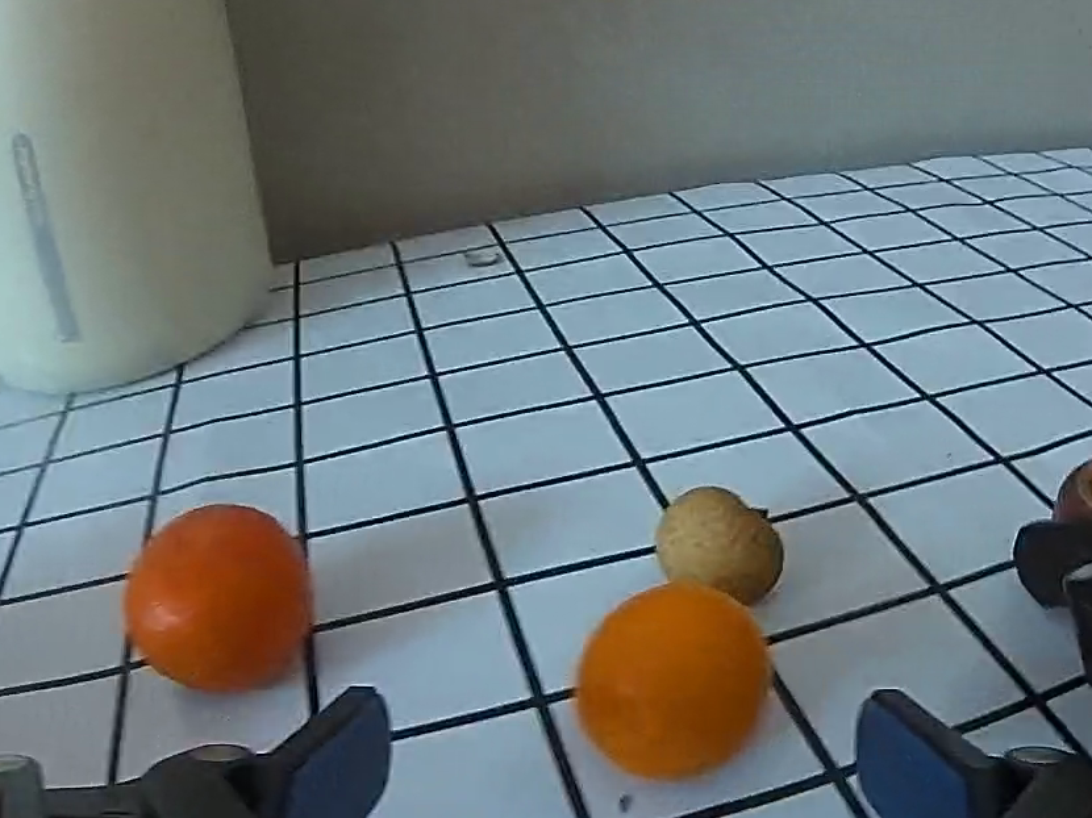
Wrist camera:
hey, quick one: if someone slid the cream thermos jug over to the tangerine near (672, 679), would it be getting closer to the camera or farther from it?
closer
Does the tangerine measure under 0.07m across? True or false?
True.
What horizontal direction, left or right, takes the cream thermos jug to the tangerine in this picture?
right
The cream thermos jug: which way does the small tan fruit near (724, 543) have to move to get there, right or left?
left
Which direction in the image, down or up, should the small tan fruit near (724, 543) be moved toward the tangerine?
down
is the tangerine down or up from the cream thermos jug in the frame
down
